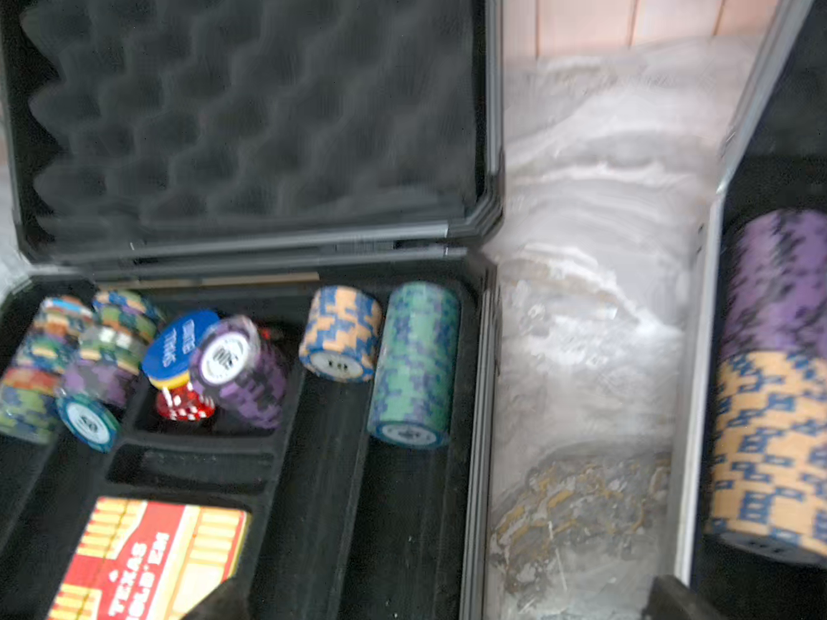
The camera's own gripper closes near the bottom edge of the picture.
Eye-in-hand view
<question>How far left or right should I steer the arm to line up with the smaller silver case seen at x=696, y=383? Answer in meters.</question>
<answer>0.104 m right, more or less.</answer>
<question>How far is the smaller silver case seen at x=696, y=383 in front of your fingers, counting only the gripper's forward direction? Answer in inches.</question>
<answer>Around 3.8 in to go.</answer>
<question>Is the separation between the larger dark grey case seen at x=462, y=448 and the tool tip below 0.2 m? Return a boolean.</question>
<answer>True</answer>
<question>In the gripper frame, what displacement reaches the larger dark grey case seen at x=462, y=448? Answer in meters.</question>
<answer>Shift 0.003 m right, 0.027 m down and 0.088 m forward.</answer>
